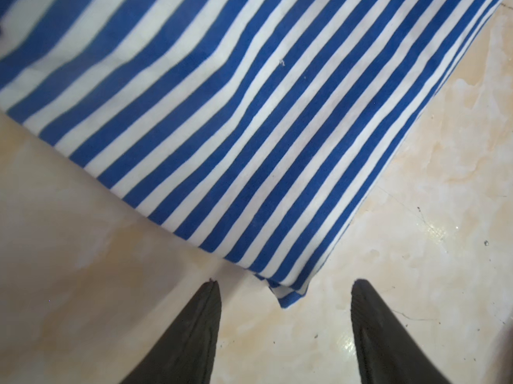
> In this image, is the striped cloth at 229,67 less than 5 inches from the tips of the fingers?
yes
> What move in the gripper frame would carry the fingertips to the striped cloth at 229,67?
0.7 inches left / 2.8 inches up / 1.4 inches forward
